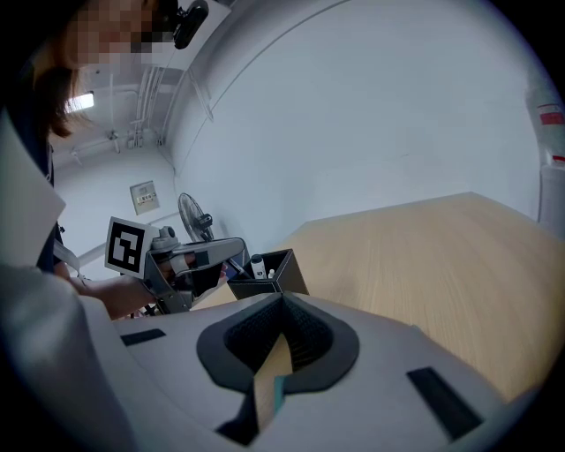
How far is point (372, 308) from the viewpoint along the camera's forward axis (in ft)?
0.571

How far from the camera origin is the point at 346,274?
0.924ft

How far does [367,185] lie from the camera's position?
611mm

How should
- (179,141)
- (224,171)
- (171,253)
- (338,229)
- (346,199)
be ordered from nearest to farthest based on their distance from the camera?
(171,253)
(338,229)
(346,199)
(224,171)
(179,141)

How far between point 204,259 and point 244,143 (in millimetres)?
1064

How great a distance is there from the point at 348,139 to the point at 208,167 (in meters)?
1.401

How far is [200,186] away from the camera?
1.561 metres

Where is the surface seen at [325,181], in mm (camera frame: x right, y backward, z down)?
(241, -729, -253)

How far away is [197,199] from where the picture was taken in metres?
1.756

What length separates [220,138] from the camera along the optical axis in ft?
3.489

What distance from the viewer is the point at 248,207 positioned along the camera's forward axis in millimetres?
1171

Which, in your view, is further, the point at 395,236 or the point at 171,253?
the point at 395,236

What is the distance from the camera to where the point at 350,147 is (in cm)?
58.6

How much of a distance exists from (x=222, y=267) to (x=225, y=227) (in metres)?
1.456

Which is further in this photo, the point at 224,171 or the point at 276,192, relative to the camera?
the point at 224,171

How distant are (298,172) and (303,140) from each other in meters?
0.193

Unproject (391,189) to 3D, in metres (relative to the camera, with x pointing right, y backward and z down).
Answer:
(0.538, -0.546, -0.179)

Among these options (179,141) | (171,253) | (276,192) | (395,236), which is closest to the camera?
(171,253)

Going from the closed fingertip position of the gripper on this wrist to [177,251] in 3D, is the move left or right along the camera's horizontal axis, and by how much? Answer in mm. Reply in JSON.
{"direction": "left", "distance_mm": 123}

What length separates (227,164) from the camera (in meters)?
1.130

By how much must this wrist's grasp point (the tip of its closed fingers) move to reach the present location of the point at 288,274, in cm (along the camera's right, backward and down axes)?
(1.4, -8.2, 1.8)

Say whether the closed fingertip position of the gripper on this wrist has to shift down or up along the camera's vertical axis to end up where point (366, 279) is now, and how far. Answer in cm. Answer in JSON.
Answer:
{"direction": "down", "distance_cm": 5.9}

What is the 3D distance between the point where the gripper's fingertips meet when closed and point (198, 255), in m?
0.110

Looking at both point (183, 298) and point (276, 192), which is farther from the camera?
point (276, 192)

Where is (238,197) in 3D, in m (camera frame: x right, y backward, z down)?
(-0.417, -1.196, -0.262)

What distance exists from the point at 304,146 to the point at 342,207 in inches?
16.57

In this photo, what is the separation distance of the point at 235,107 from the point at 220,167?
577mm
